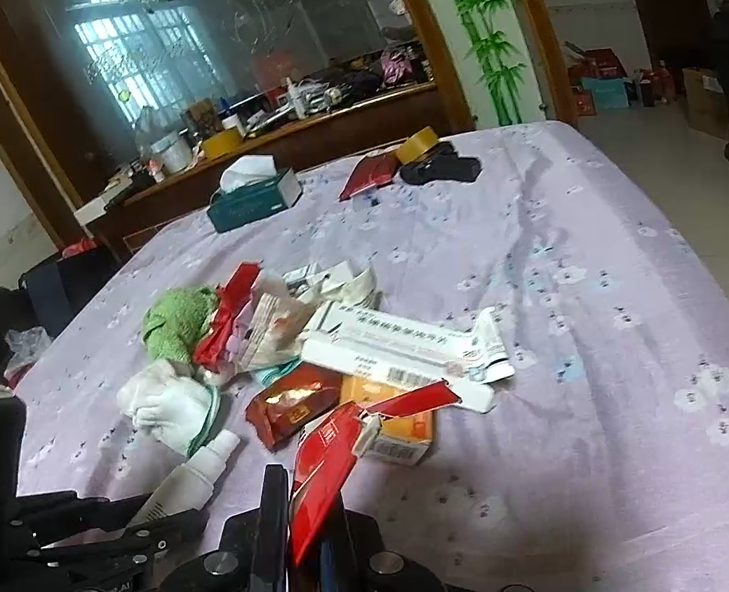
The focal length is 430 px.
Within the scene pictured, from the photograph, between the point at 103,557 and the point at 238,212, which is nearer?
the point at 103,557

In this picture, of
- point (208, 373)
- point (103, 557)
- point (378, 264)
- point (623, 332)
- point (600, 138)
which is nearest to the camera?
point (103, 557)

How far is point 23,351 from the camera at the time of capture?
41.44 inches

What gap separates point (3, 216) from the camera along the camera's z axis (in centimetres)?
133.1

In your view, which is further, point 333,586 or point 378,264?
point 378,264

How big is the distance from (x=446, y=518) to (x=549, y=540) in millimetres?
54

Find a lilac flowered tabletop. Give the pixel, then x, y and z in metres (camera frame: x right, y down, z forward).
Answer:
[617, 442], at (0.134, 0.068, 0.187)

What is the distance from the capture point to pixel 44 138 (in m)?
1.117

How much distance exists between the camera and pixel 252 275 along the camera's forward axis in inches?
12.35

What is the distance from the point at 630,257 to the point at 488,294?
0.427ft

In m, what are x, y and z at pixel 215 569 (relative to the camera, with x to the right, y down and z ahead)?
(-0.028, 0.054, 0.070)

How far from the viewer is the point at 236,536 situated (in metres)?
0.086

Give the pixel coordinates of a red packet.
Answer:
[325, 485]

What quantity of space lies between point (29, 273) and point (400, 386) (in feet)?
4.932

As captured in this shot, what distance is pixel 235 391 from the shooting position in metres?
0.331

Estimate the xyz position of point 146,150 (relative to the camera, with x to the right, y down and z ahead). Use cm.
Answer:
(-65.8, -48.7, 118.7)

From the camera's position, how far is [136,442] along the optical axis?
1.028 ft

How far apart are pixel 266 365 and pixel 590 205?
35.1 cm

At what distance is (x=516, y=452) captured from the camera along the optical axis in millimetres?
207
